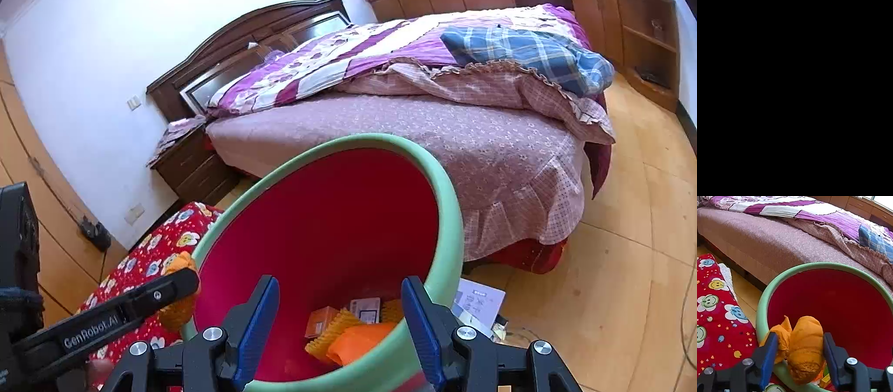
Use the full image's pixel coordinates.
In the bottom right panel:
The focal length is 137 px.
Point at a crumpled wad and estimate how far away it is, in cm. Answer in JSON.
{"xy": [806, 349], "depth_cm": 10.5}
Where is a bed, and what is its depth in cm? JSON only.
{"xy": [781, 243], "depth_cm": 59.3}
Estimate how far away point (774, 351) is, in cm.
9.8
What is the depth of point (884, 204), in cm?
201.2
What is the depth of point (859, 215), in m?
2.13
